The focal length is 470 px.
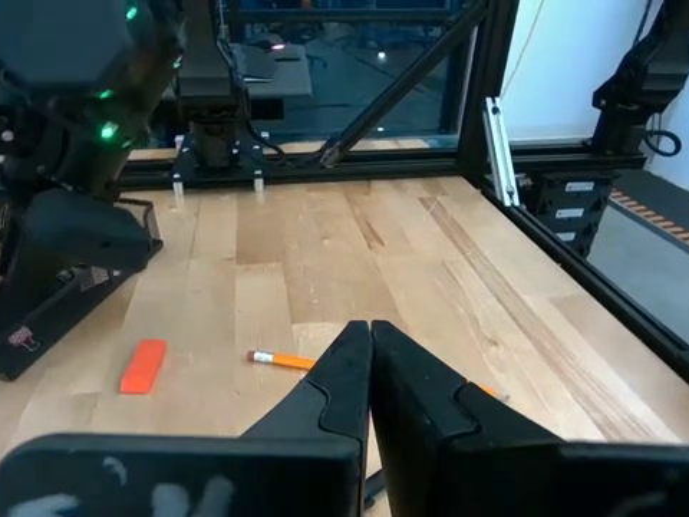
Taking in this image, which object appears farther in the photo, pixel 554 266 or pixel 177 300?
pixel 554 266

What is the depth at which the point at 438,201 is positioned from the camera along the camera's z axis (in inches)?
24.30

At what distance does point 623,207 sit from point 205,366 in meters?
2.92

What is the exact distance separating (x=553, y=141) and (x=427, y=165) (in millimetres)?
230

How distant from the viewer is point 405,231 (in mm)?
540

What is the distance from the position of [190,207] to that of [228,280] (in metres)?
0.18

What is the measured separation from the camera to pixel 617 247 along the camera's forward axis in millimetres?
2290

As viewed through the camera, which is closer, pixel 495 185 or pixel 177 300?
pixel 177 300

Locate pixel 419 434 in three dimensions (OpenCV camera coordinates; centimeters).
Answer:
(1.1, 2.5, 6.7)

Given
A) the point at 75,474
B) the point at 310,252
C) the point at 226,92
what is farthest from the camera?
the point at 226,92

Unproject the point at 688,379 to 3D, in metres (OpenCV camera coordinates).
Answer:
(0.255, 0.090, 0.359)

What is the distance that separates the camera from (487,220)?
0.58m

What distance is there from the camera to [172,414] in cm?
30.0

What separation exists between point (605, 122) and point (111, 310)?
0.74 m

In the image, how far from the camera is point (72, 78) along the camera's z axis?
20.5 centimetres

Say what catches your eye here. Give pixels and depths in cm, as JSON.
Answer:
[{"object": "clip", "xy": [20, 341], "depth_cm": 31.4}]

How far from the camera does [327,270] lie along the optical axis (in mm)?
462

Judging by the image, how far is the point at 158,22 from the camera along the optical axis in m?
0.22
